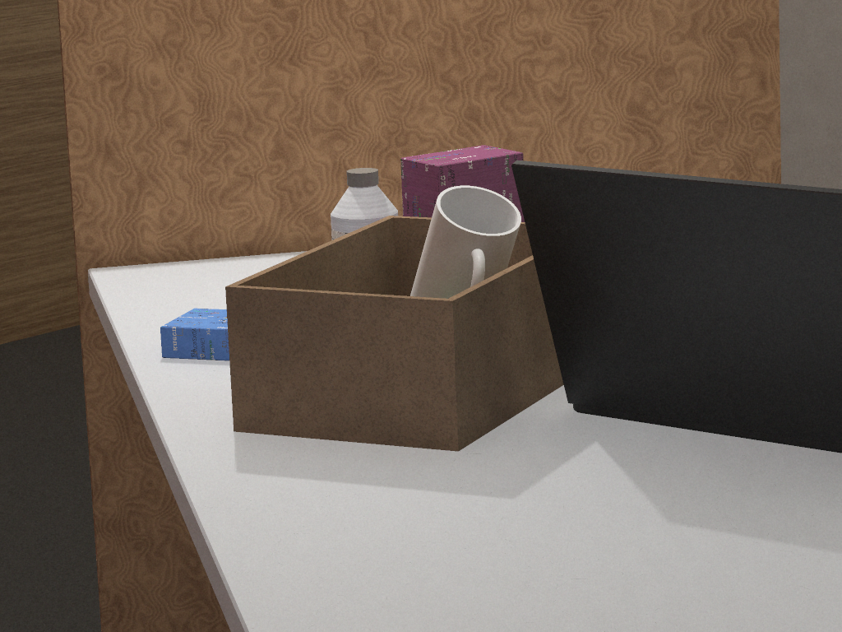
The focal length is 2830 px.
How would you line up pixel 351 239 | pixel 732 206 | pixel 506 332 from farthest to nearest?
1. pixel 351 239
2. pixel 506 332
3. pixel 732 206

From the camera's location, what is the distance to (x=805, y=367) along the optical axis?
2129 millimetres

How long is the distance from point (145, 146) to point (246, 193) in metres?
0.118

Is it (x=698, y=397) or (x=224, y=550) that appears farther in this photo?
(x=698, y=397)

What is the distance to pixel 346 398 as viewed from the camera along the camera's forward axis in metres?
2.233

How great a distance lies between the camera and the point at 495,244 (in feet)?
7.680

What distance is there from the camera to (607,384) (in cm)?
226.3

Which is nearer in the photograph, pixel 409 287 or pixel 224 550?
pixel 224 550

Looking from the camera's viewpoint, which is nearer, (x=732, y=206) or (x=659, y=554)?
(x=659, y=554)

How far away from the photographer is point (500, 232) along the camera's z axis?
7.867 feet

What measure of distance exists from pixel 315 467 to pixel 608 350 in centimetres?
25.7

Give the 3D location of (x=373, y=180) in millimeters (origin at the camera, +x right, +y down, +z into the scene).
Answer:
(-45, -128, 2669)

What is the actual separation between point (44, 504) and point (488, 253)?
3076 millimetres

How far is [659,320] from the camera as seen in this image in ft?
7.197

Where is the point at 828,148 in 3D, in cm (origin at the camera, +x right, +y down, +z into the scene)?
(87.9, -36.1, 609.5)

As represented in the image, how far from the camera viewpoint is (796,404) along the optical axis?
2.154 metres

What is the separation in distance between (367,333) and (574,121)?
34.02 inches

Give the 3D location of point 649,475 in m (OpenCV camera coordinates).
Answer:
(0.171, 0.119, 2.115)

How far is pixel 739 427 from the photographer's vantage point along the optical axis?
2.201 m

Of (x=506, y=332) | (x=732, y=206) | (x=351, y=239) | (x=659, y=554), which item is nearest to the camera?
(x=659, y=554)

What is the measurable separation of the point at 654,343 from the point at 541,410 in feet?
0.469

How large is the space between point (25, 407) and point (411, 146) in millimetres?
3151

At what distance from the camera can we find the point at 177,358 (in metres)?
2.537
